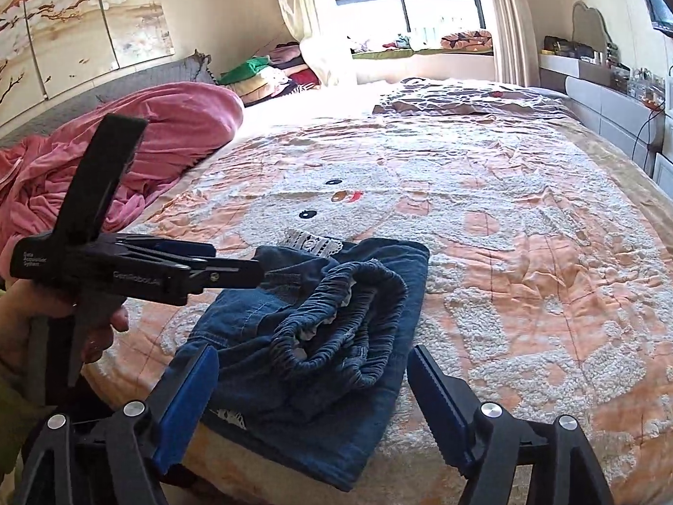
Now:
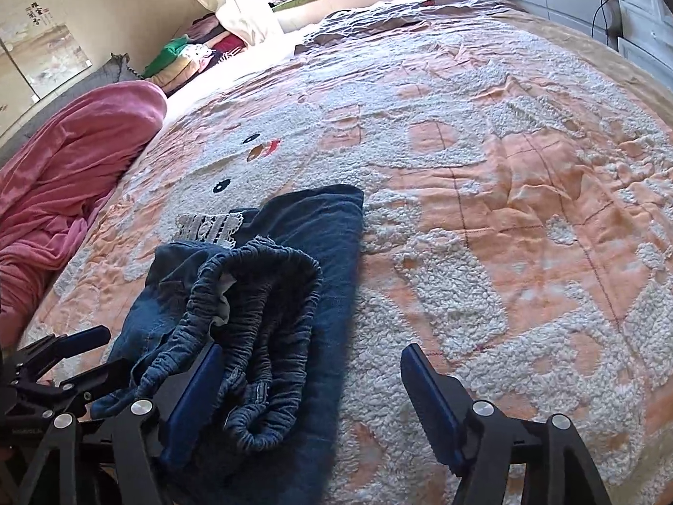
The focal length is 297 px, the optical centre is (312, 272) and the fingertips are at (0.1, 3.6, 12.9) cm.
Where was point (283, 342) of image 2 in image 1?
[378, 328]
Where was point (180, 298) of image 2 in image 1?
[292, 287]
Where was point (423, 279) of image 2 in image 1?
[461, 315]
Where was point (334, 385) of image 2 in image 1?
[403, 361]
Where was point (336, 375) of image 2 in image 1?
[405, 356]
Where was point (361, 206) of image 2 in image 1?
[428, 261]
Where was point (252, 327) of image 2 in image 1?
[362, 313]
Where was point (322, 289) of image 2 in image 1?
[405, 302]
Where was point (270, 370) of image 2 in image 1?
[368, 341]
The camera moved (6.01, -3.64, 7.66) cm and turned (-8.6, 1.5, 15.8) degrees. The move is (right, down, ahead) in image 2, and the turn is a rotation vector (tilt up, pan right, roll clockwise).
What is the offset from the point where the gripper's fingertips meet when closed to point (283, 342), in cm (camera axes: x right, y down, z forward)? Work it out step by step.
Same point in image 1: (378, 328)
Lens distortion: small
Corrected for the turn = (378, 328) rotated by (8.6, -1.5, -15.8) degrees = (376, 265)
Shift in x = 376 - 283 = 93 px
Pixels from centre = 376 - 312 = 64 px
Depth = (focal length * move right - pixels from centre * move ahead) / shift = (297 * 6.01 - 64 * 7.66) / 93 = (1784.97 - 490.24) / 93 = 1294.73 / 93 = 13.9 cm
Right of the camera = (x - centre x) * depth / focal length = (283 - 312) * 13.9 / 297 = -1.4 cm
Down from the camera = (y - centre y) * depth / focal length = (342 - 272) * 13.9 / 297 = 3.3 cm
Offset = (right, down, depth) - fingertips = (-1.4, 3.3, 13.9) - (0.1, 3.6, 12.9) = (-1.5, -0.3, 1.0) cm
Is that point where the fingertips would close? maybe
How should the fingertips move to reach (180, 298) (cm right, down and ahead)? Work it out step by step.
Same point in image 1: (292, 287)
Lens distortion: too large to triangulate
Depth by eye ≈ 16.9 cm
Right of the camera ≈ -8.1 cm
Down from the camera ≈ 1.6 cm
Offset = (right, down, depth) - fingertips = (-8.1, 1.6, 16.9) - (0.1, 3.6, 12.9) = (-8.2, -2.0, 4.0) cm
Is that point where the fingertips would close? no
